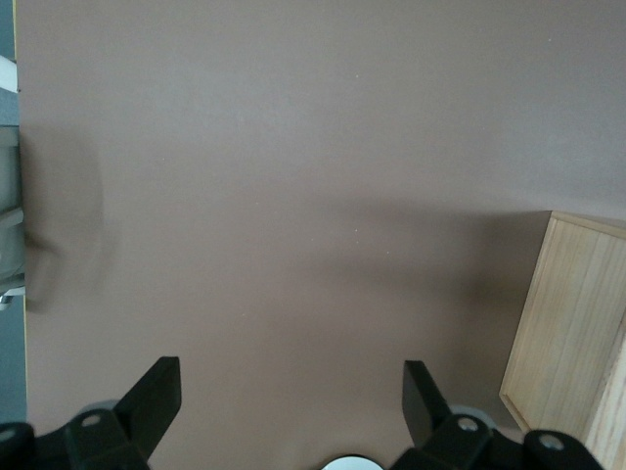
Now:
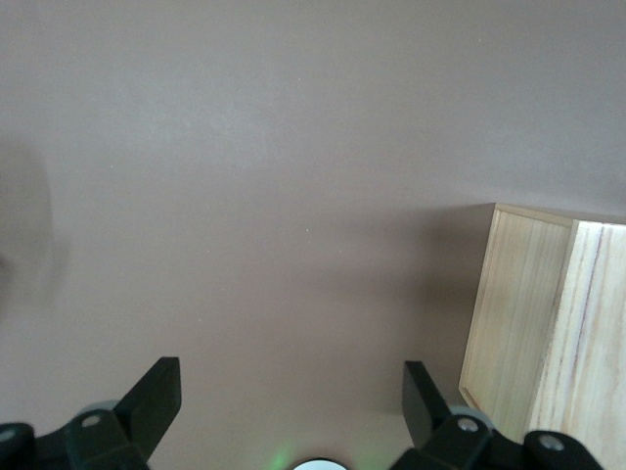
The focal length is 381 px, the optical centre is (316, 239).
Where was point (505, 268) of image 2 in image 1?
[560, 279]
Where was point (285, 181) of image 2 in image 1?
[336, 180]
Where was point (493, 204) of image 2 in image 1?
[549, 211]
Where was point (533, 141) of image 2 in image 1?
[597, 148]
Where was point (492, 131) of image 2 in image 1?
[554, 136]
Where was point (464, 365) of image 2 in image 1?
[506, 372]
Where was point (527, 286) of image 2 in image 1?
[588, 300]
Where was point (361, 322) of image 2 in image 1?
[405, 324]
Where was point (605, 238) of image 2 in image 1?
out of view
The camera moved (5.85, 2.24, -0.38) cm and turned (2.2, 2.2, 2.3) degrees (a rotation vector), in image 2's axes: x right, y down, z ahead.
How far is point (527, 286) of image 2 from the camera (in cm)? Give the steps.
Same point in image 1: (588, 300)
Lens distortion: small
Without the rotation = (588, 300) rotated by (-2.2, -2.2, -2.3) degrees = (571, 303)
Shift in x = 571 - 527 = 44 px
Pixels from centre = 571 - 316 = 255 px
Depth = (focal length * move right - pixels from centre * move ahead) / shift = (381 * 5.85 - 255 * (-0.38)) / 44 = (2228.85 - (-96.9)) / 44 = 2325.75 / 44 = 52.9 cm
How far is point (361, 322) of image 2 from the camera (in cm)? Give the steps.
Same point in image 1: (405, 324)
Lens distortion: small
Without the rotation = (405, 324) rotated by (-2.2, -2.2, -2.3) degrees = (394, 335)
Shift in x = 394 - 361 = 33 px
Pixels from centre = 394 - 316 = 78 px
Depth = (focal length * move right - pixels from centre * move ahead) / shift = (381 * 5.85 - 78 * (-0.38)) / 33 = (2228.85 - (-29.64)) / 33 = 2258.49 / 33 = 68.4 cm
